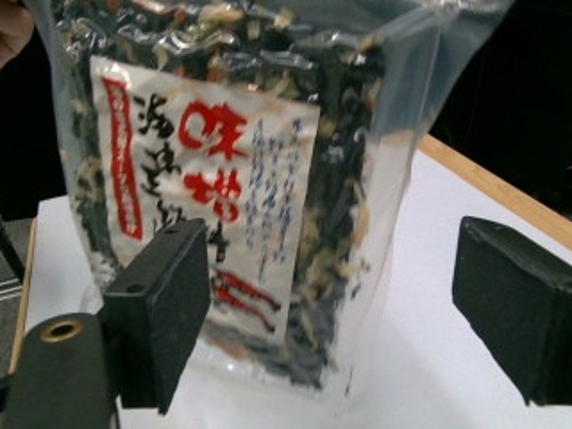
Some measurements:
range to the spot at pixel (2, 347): 1.125 m
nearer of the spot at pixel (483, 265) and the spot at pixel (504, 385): the spot at pixel (483, 265)
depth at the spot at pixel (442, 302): 0.342 m
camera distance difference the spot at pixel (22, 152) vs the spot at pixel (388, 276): 0.955 m
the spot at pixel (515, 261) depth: 0.077 m
